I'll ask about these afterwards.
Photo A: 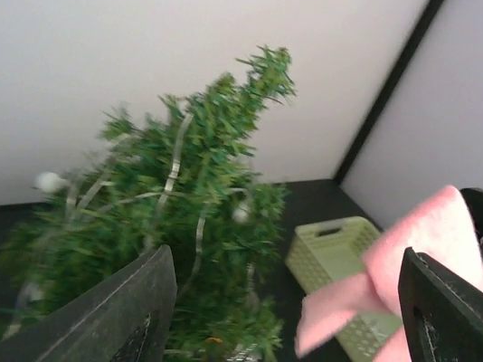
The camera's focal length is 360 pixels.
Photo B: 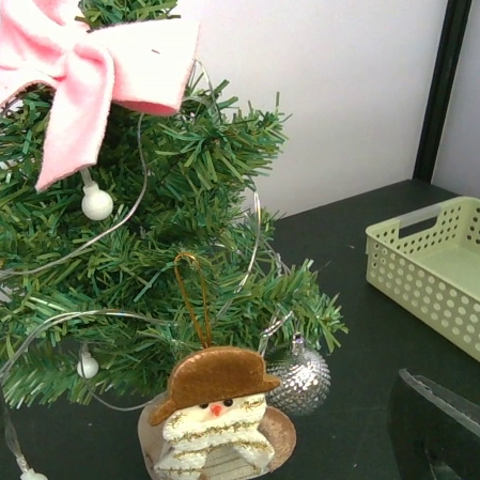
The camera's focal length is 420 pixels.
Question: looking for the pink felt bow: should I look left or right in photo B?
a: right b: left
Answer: b

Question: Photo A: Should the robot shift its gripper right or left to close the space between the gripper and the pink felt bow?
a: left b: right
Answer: b

